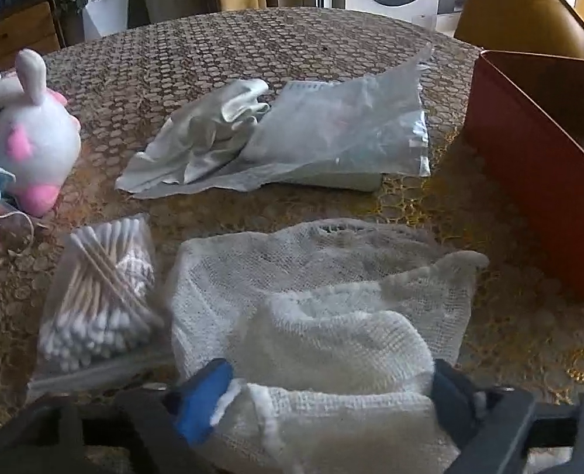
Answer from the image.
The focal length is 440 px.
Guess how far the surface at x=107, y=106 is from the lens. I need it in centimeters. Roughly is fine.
Roughly 39 centimeters from the viewpoint.
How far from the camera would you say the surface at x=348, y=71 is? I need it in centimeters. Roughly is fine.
Looks like 40 centimeters.
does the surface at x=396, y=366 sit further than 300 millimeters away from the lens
Nope.
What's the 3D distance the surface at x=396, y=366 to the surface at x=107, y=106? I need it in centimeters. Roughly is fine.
Estimated: 38 centimeters.
